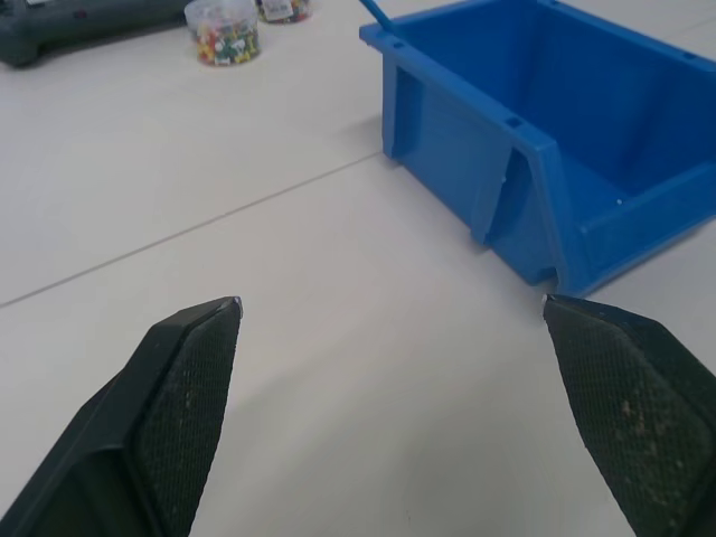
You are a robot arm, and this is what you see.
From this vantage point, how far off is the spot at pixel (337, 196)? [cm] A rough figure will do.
That's 28 centimeters.
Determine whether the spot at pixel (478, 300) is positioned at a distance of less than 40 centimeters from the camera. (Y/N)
Y
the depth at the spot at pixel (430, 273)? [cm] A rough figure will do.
About 24 centimeters.
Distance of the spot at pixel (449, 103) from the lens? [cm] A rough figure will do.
The spot at pixel (449, 103) sits about 21 centimeters away.
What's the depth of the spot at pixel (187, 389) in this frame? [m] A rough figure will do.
Estimated at 0.07 meters.
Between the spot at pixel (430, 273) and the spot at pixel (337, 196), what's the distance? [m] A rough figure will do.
They're about 0.08 meters apart.
